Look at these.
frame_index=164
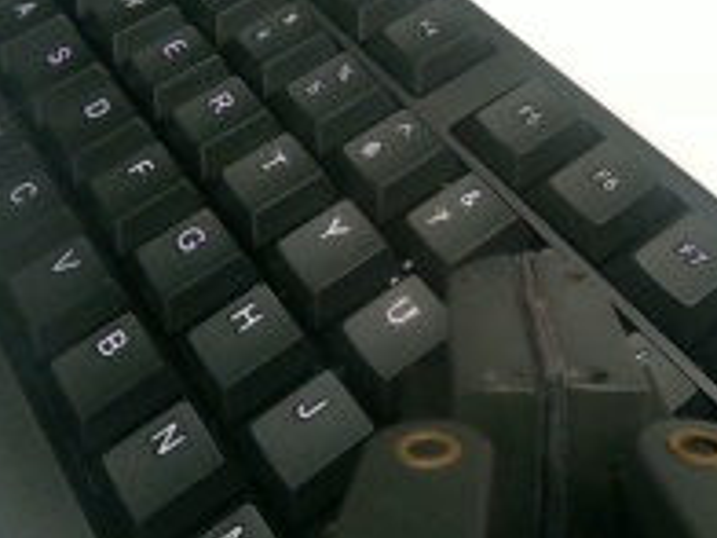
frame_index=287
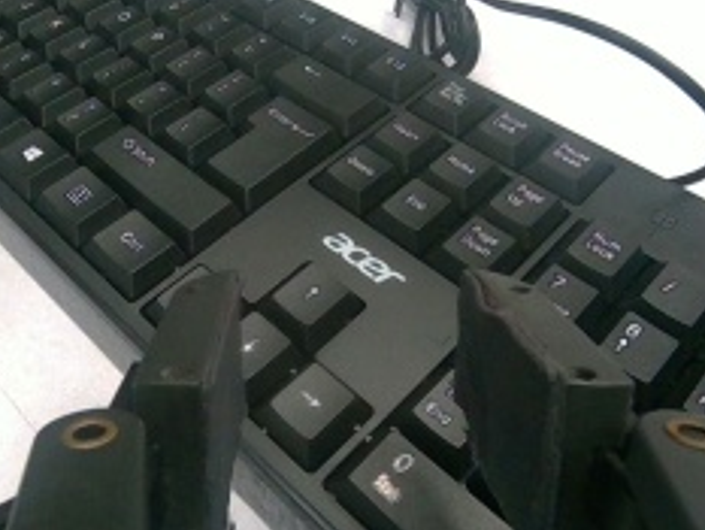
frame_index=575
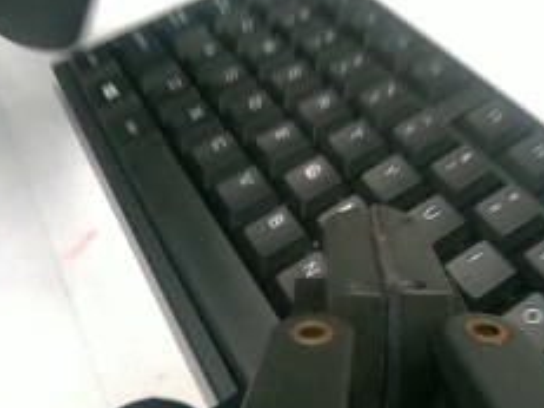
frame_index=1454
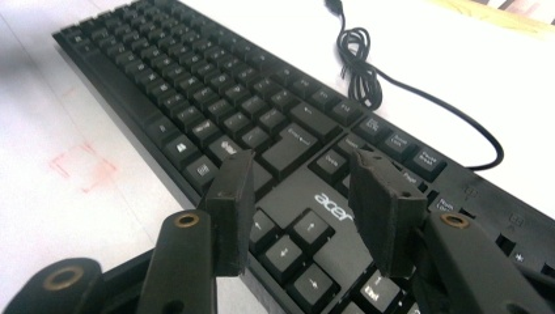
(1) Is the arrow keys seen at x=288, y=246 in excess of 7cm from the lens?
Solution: Yes
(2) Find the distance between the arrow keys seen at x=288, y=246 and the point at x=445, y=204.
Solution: 8.4cm
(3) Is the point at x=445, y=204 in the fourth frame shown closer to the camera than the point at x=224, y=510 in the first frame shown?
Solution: No
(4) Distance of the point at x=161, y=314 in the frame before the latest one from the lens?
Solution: 15.8cm
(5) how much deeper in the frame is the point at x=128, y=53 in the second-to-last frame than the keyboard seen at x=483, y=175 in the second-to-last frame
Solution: 6.4cm
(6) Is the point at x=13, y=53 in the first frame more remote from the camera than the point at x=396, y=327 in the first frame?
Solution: Yes
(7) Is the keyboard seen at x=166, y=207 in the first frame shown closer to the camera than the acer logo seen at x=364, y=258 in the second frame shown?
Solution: Yes
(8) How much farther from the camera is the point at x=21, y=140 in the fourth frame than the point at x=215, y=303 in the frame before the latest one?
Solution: 7.0cm
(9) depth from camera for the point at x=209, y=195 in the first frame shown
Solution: 14.4cm
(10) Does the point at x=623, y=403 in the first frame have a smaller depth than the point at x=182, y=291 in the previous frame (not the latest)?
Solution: Yes
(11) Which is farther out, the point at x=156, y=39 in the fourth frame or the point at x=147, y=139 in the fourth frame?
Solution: The point at x=156, y=39 in the fourth frame
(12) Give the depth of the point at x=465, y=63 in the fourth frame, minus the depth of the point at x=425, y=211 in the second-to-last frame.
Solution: 12.4cm
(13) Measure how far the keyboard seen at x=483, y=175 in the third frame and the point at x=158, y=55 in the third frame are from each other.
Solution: 13.1cm
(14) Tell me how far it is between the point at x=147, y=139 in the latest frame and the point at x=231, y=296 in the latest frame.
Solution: 11.4cm
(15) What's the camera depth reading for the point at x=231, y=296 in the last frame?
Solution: 14.1cm
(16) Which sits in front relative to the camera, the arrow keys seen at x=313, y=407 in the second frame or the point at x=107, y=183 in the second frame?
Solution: The arrow keys seen at x=313, y=407 in the second frame
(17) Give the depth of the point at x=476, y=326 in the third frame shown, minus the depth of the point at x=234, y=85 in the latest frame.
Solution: -14.0cm
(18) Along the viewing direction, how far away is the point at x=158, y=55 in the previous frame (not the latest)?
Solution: 20.6cm
